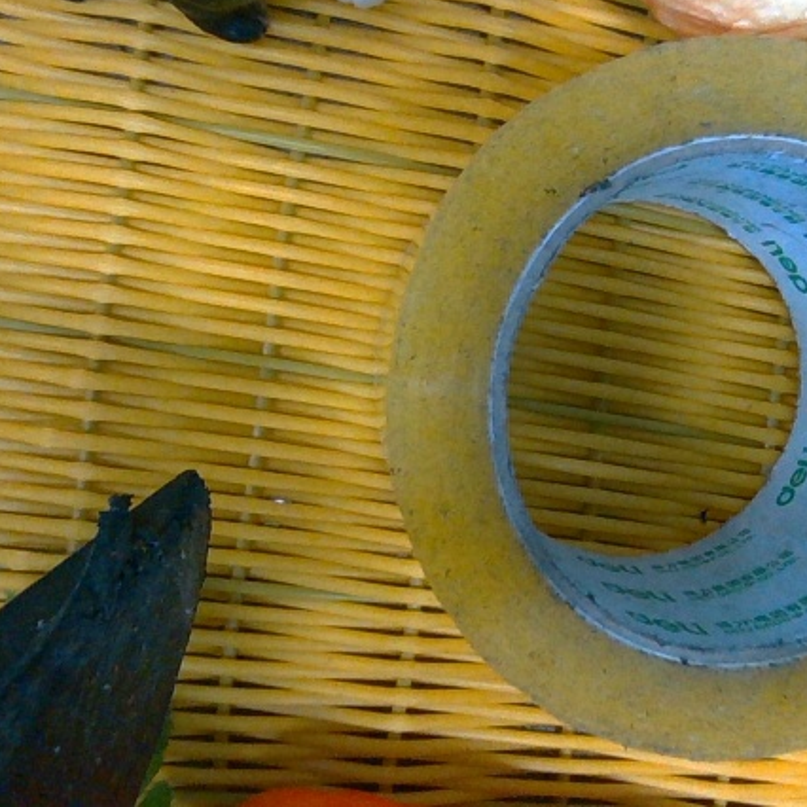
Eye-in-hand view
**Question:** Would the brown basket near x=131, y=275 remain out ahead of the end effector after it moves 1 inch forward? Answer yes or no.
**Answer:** Yes

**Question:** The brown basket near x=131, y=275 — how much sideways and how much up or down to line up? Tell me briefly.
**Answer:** Roughly 2.9 inches to the left and 0.3 inches up.

